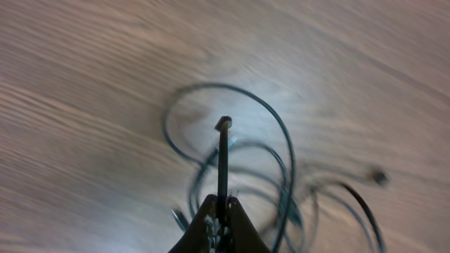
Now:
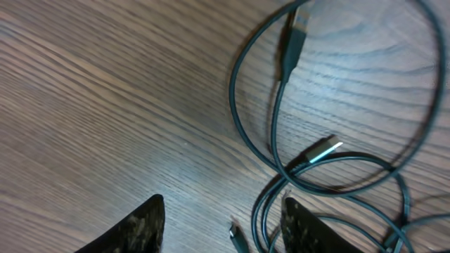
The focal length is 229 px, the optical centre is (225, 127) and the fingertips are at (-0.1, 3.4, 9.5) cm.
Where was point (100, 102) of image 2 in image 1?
[66, 129]
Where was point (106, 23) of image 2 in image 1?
[73, 75]
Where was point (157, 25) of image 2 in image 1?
[110, 74]
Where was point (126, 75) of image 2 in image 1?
[88, 108]
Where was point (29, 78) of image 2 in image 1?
[3, 116]
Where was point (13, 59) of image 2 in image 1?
out of view
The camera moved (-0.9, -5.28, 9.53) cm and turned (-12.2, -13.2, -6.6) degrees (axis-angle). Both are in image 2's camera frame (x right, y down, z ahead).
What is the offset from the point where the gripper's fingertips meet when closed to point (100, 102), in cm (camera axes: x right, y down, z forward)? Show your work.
Match in image 1: (66, 129)
Lens distortion: small
With the camera's turn undone = (66, 129) rotated by (12.2, 13.2, 6.6) degrees = (135, 68)
Disparity in x = 135 − 100 = 35 px
Pixels from centre = 135 − 225 = -90 px
Depth = (focal length × move right − pixels from centre × move ahead) / disparity = (229 × (-0.9) − (-90) × 9.53) / 35 = (-206.1 − (-857.7)) / 35 = 651.6 / 35 = 18.6 cm
Right of the camera = (x − centre x) × depth / focal length = (100 − 225) × 18.6 / 229 = -10.2 cm
Down from the camera = (y − centre y) × depth / focal length = (102 − 127) × 18.6 / 229 = -2.0 cm
Offset = (right, down, depth) − fingertips = (-10.2, -2.0, 18.6) − (-0.1, 3.4, 9.5) = (-10.1, -5.4, 9.1) cm
Between the fingers? no
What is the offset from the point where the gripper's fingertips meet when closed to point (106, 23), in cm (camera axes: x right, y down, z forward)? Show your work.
Match in image 1: (73, 75)
Lens distortion: small
With the camera's turn undone = (73, 75) rotated by (12.2, 13.2, 6.6) degrees = (141, 16)
Disparity in x = 141 − 106 = 35 px
Pixels from centre = 141 − 225 = -84 px
Depth = (focal length × move right − pixels from centre × move ahead) / disparity = (229 × (-0.9) − (-84) × 9.53) / 35 = (-206.1 − (-800.52)) / 35 = 594.42 / 35 = 17.0 cm
Right of the camera = (x − centre x) × depth / focal length = (106 − 225) × 17.0 / 229 = -8.8 cm
Down from the camera = (y − centre y) × depth / focal length = (23 − 127) × 17.0 / 229 = -7.7 cm
Offset = (right, down, depth) − fingertips = (-8.8, -7.7, 17.0) − (-0.1, 3.4, 9.5) = (-8.7, -11.1, 7.5) cm
Between the fingers? no
